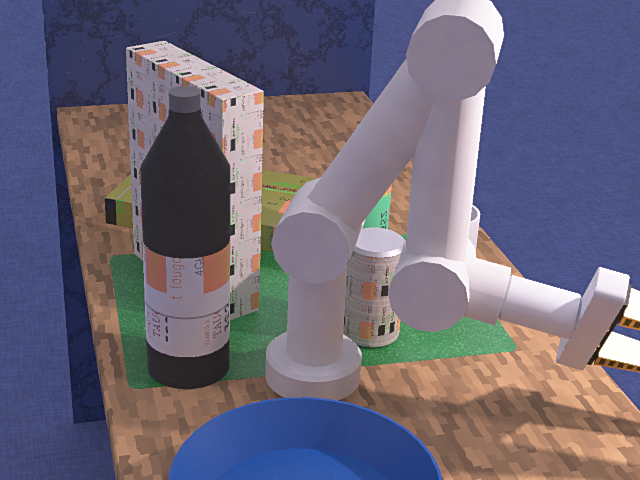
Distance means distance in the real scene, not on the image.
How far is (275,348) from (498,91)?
9.643ft

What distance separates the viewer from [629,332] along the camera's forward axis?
99.44 inches

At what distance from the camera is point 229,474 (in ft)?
3.36

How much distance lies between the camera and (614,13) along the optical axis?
4.93 m

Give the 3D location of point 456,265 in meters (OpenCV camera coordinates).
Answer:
(0.129, 0.024, 1.044)

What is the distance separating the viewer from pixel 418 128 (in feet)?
3.26

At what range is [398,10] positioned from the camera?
481.8cm

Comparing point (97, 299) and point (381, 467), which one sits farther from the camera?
point (97, 299)

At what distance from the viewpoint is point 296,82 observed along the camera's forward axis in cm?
193.2

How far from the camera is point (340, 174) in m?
1.03

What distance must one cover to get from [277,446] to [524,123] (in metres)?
2.77

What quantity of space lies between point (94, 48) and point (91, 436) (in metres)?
0.75

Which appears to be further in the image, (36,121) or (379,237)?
(36,121)

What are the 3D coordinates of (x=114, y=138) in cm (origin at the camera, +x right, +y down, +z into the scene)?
(-32.3, -16.0, 173.1)

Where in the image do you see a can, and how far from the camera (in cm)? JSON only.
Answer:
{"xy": [371, 289], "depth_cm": 119.0}

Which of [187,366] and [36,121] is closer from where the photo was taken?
[187,366]

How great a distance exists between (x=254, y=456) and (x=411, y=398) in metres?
0.19

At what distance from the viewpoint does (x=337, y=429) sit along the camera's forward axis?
105.9 cm
